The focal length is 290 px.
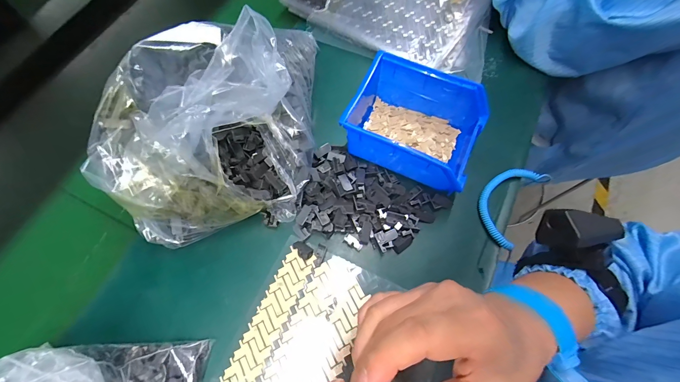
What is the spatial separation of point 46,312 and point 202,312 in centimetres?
16.5

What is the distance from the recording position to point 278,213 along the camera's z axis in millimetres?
295

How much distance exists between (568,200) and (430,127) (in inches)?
43.57

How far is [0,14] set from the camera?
1.587 ft

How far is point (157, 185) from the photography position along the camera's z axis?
0.258m

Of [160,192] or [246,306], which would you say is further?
[246,306]

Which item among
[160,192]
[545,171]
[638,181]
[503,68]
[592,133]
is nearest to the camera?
[160,192]

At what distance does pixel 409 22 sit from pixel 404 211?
0.280 metres

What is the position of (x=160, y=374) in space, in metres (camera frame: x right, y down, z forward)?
(-0.153, 0.157, 0.252)

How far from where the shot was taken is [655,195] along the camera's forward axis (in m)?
1.126

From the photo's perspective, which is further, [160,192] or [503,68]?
[503,68]

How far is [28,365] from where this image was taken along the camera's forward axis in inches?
8.03

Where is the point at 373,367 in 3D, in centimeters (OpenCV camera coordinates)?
(1.5, 8.1, 13.6)

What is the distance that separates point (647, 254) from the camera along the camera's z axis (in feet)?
0.781

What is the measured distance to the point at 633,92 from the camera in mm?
442

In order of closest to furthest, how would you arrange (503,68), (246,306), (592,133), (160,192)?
(160,192) → (246,306) → (503,68) → (592,133)

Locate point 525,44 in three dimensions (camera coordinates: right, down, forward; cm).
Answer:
(24.7, -19.6, 39.2)

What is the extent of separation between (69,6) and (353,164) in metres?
0.631

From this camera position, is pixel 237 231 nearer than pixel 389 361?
No

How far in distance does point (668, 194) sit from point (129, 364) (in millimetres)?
1644

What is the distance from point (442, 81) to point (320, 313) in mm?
273

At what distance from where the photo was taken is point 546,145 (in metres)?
0.580

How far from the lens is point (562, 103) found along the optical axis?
0.534 meters
